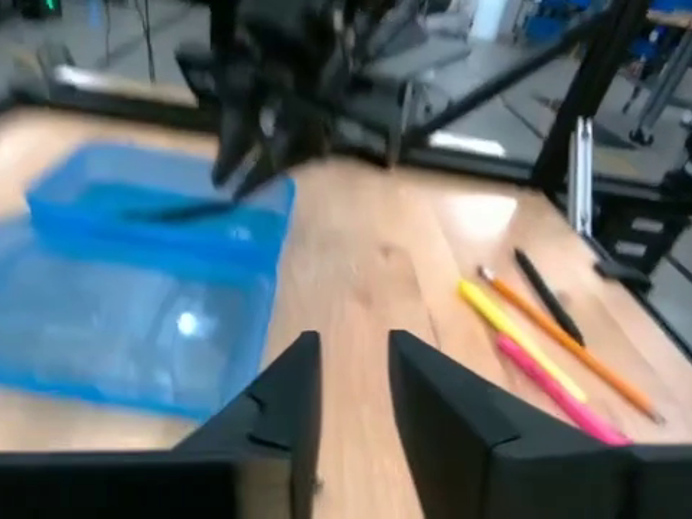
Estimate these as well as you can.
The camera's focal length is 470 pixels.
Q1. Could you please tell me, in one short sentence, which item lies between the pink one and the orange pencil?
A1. The yellow stick-shaped item, which looks like a highlighter, lies between them.

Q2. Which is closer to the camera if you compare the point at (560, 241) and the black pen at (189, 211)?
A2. the black pen at (189, 211)

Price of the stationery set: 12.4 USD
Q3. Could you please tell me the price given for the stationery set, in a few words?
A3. 12.4 USD

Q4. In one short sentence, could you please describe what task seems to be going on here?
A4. Robot arms seem to be putting writing tools into an open blue plastic case.

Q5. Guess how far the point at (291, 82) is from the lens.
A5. 324 millimeters

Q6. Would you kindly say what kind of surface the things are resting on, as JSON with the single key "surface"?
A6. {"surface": "light wooden tabletop"}

